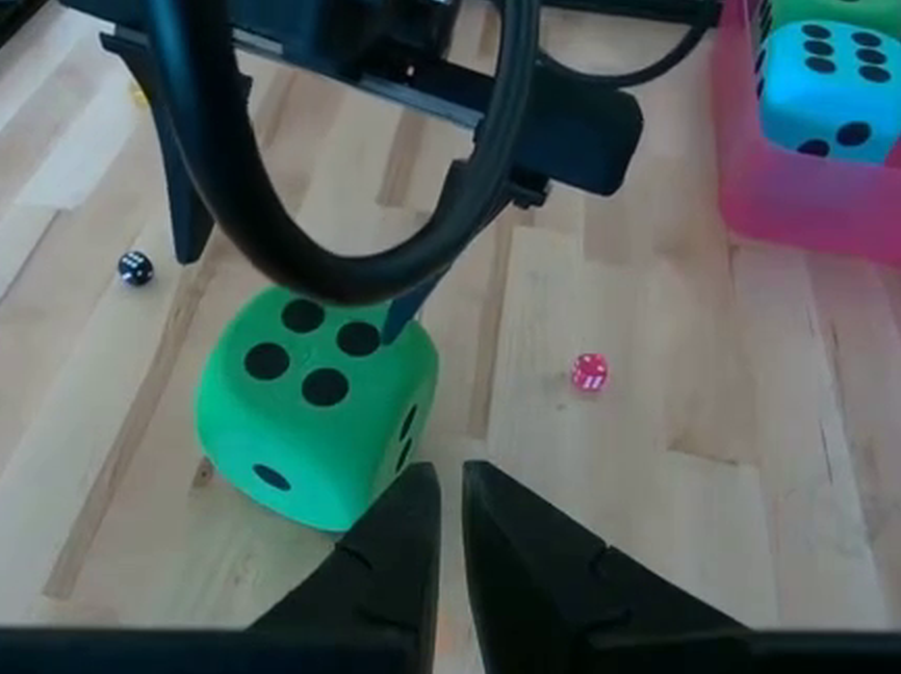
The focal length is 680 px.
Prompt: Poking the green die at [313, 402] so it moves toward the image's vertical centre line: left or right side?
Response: Left

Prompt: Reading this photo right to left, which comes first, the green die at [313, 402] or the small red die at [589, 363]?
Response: The small red die

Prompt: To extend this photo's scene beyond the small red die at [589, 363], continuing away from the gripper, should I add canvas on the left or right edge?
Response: Right

